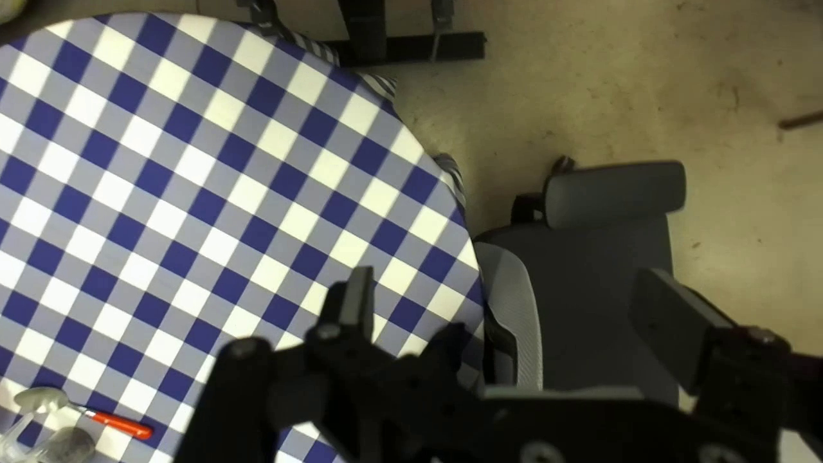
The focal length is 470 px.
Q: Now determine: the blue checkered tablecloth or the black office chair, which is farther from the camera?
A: the black office chair
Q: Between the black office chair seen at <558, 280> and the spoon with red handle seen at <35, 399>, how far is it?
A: 889 mm
